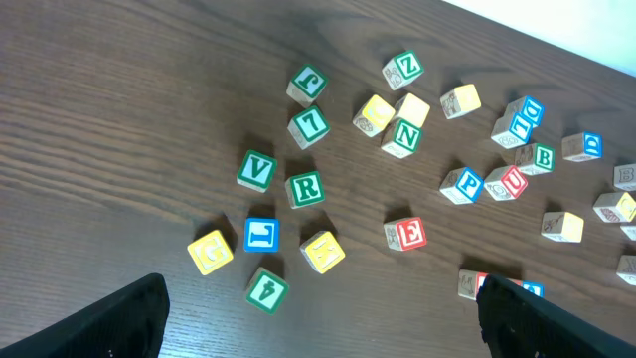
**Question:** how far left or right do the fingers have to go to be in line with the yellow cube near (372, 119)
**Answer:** 5.5 centimeters to the right

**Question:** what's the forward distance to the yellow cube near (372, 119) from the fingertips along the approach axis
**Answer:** 26.5 centimeters

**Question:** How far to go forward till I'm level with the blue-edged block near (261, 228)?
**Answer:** 17.6 centimeters

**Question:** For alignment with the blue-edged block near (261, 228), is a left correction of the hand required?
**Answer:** Yep

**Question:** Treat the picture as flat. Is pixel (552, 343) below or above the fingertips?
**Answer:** Below

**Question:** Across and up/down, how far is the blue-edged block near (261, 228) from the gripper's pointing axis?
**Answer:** 5.3 centimeters to the left, then 9.9 centimeters down

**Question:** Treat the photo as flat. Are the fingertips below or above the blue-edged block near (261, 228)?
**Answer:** Below

